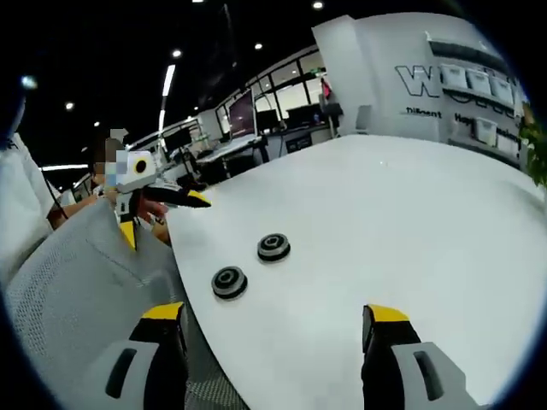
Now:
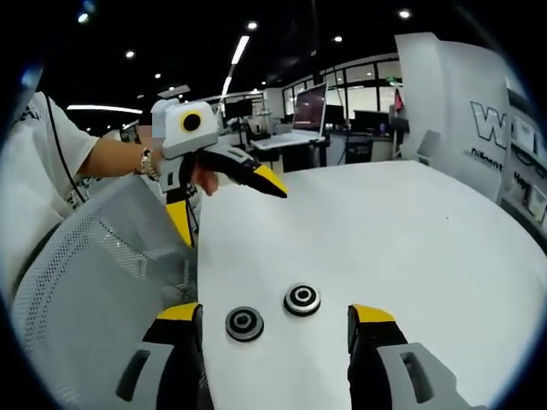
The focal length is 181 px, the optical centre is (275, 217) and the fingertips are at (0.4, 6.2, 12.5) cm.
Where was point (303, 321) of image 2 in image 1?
[278, 265]
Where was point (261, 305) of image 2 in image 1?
[238, 263]
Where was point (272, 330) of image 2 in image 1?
[254, 280]
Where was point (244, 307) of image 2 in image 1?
[225, 267]
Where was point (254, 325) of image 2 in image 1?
[237, 278]
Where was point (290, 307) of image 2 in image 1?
[263, 255]
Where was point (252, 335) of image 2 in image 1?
[237, 287]
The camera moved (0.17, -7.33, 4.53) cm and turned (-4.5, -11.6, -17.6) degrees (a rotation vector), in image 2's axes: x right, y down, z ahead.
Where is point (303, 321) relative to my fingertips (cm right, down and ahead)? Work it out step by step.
Match in image 1: (278, 265)
Lens distortion: too large to triangulate
Depth ≈ 18.6 cm
Right of the camera ≈ 3.3 cm
Down from the camera ≈ 12.2 cm
Offset = (right, down, depth) − fingertips = (3.3, 12.2, 18.6) − (0.4, 6.2, 12.5) = (2.9, 6.0, 6.1) cm
Between the fingers? no
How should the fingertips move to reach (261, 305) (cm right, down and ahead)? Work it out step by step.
Match in image 1: (238, 263)
Lens distortion: too large to triangulate
Depth ≈ 21.2 cm
Right of the camera ≈ -1.9 cm
Down from the camera ≈ 11.2 cm
Offset = (right, down, depth) − fingertips = (-1.9, 11.2, 21.2) − (0.4, 6.2, 12.5) = (-2.3, 5.0, 8.7) cm
Between the fingers? no
